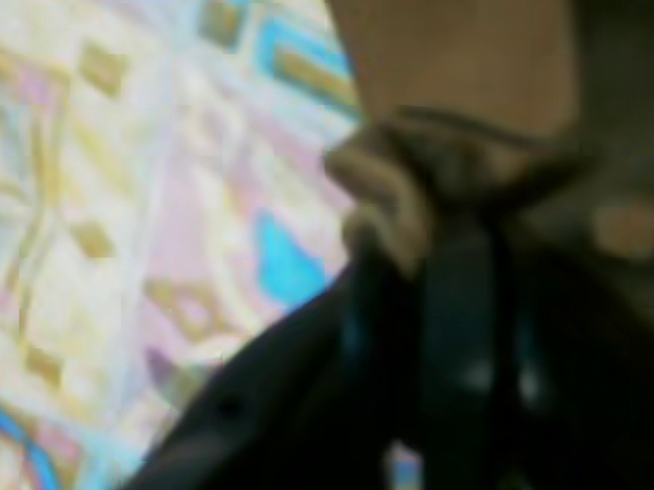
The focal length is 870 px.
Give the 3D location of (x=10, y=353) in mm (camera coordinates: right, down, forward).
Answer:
(-65, 23, 189)

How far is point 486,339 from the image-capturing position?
0.287 ft

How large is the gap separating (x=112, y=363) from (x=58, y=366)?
14 mm

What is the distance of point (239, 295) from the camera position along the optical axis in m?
0.16

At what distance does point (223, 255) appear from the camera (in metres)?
0.16

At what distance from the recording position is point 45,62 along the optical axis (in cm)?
15.3

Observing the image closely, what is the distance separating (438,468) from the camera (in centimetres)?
8.9

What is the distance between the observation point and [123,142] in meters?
0.15

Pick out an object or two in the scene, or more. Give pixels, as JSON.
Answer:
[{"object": "pinched cloth", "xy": [428, 172]}]

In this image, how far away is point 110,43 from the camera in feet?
0.48

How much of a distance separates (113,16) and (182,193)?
3.0 centimetres

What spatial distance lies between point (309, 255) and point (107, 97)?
0.04m

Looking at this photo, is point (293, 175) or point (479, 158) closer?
point (479, 158)

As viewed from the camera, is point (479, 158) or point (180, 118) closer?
point (479, 158)

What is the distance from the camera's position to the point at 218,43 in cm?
13.9

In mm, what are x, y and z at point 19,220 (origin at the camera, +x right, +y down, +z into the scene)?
(-56, -4, 171)

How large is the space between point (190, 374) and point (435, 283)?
92 millimetres

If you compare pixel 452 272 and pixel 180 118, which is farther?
pixel 180 118
